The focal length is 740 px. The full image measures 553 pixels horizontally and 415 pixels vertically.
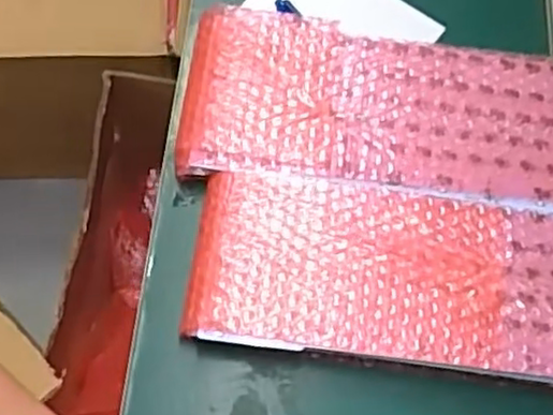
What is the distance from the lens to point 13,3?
45.38 inches

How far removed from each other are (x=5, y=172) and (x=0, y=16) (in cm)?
30.2

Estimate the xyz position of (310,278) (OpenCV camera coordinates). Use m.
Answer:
(0.023, 0.047, 0.488)

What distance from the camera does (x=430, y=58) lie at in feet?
1.828

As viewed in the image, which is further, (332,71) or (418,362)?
(332,71)

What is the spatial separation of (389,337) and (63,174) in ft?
3.306

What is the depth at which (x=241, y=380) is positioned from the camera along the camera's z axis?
49.1 centimetres

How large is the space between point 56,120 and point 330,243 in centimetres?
82.5

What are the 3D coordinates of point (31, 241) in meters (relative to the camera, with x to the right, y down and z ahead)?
(-0.465, 0.065, 1.407)

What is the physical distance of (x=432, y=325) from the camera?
47.7 cm

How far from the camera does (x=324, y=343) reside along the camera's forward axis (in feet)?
1.547

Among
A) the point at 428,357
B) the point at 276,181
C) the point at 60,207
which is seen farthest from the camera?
the point at 60,207

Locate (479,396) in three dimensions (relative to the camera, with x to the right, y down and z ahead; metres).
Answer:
(0.141, 0.131, 0.510)

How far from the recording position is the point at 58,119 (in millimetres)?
1205

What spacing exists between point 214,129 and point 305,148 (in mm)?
67

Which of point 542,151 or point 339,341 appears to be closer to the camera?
point 339,341

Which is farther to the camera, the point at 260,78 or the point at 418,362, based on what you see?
the point at 260,78

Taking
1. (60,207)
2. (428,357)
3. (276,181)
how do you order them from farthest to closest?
1. (60,207)
2. (276,181)
3. (428,357)

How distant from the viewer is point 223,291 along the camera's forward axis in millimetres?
480

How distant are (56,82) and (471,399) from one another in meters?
0.807

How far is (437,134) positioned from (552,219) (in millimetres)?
100

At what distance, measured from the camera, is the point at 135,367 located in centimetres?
49.3

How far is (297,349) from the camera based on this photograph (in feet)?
1.548
